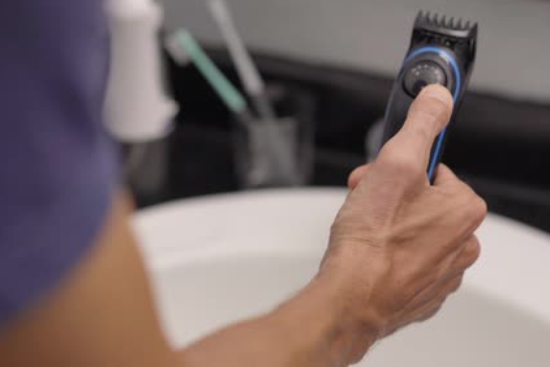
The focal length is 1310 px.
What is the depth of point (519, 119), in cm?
117.9
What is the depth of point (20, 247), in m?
0.534
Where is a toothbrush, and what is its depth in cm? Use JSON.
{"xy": [252, 84], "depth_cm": 120.4}
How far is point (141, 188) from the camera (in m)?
1.235
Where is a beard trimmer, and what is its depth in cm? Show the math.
Pixel: (433, 67)
Edges: (429, 180), (450, 18)
Size in the image = √((450 − 429)² + (180 − 18)²) = 163 px
True size ≈ 9.6 cm
Depth = focal length × true size / size in the image = 1310 × 9.6 / 163 = 77.2 cm
